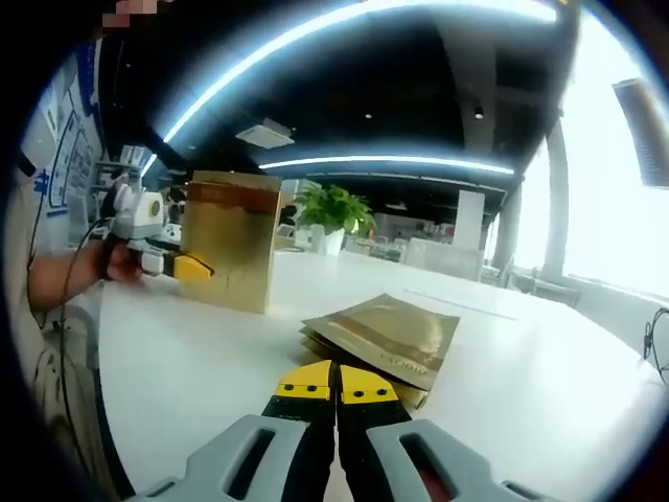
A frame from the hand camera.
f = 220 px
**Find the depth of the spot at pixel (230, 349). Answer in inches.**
It's about 6.5 in away.

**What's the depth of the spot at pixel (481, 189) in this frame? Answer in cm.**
Estimated at 445.7 cm.

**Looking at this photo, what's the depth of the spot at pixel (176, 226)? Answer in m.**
Its depth is about 0.608 m.

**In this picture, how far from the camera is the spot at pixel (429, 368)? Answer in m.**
Looks like 0.144 m.

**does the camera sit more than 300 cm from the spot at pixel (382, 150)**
Yep.

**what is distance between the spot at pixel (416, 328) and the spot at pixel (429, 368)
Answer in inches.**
roughly 2.7 in

